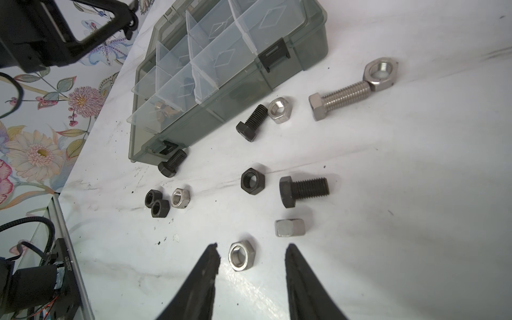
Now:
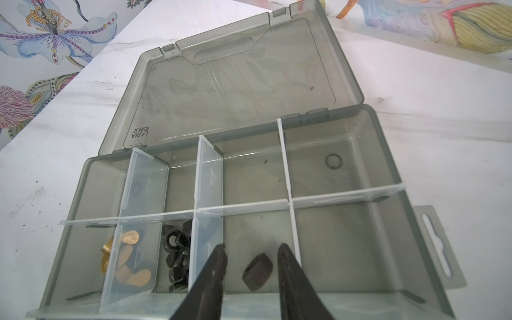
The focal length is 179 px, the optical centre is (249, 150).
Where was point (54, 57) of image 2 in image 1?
[108, 61]
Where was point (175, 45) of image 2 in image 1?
[172, 7]
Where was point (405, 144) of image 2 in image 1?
out of view
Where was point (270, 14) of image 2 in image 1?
out of view
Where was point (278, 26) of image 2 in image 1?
out of view
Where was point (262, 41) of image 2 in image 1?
out of view
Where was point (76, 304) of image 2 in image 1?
[148, 121]
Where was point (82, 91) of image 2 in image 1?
[127, 70]
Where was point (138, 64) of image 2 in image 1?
[153, 30]
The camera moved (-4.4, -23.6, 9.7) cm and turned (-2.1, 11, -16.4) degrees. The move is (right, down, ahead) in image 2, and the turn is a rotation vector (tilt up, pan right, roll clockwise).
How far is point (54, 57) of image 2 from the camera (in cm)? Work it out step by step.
Same point in image 1: (108, 61)
Lens distortion: small, but non-square pixels can throw off triangulation
Depth ~ 38.3 cm
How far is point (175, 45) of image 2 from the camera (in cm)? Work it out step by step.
Same point in image 1: (172, 7)
Lens distortion: small, but non-square pixels can throw off triangulation
Depth ~ 30.6 cm
